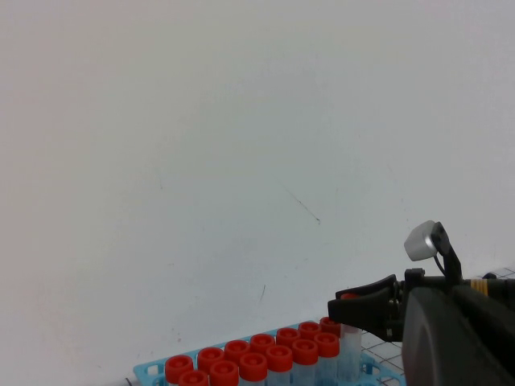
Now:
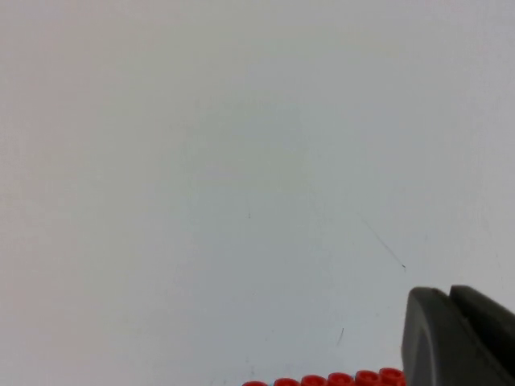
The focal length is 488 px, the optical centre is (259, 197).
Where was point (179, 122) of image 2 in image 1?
[72, 99]
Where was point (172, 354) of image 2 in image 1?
[93, 338]
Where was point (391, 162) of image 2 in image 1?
[298, 124]
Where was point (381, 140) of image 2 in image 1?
[287, 103]
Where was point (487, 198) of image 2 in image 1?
[390, 151]
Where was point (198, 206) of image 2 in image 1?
[104, 186]
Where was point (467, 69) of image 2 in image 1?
[365, 26]
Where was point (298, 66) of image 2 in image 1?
[196, 31]
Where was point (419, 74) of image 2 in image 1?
[319, 33]
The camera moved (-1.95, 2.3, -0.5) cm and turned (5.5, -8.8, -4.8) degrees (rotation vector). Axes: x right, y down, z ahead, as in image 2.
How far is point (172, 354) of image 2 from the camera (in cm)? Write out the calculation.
Same point in image 1: (93, 338)
Lens distortion: small
With the camera's turn undone = (93, 338) rotated by (-5.5, 8.8, 4.8) degrees = (156, 372)
Parallax in y = 372 − 354 = 18 px
Pixels from centre = 372 − 197 = 175 px
Depth = (focal length × move down − pixels from centre × move ahead) ÷ parallax = (488 × 2.3 − 175 × (-0.5)) ÷ 18 = (1122.4 − (-87.5)) ÷ 18 = 1209.9 ÷ 18 = 67.2 cm
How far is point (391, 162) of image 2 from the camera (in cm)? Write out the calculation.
Same point in image 1: (298, 124)
Lens distortion: small
With the camera's turn undone = (298, 124) rotated by (-5.5, 8.8, 4.8) degrees = (378, 177)
Parallax in y = 177 − 162 = 15 px
Pixels from centre = 177 − 197 = -20 px
Depth = (focal length × move down − pixels from centre × move ahead) ÷ parallax = (488 × 2.3 − (-20) × (-0.5)) ÷ 15 = (1122.4 − 10) ÷ 15 = 1112.4 ÷ 15 = 74.2 cm
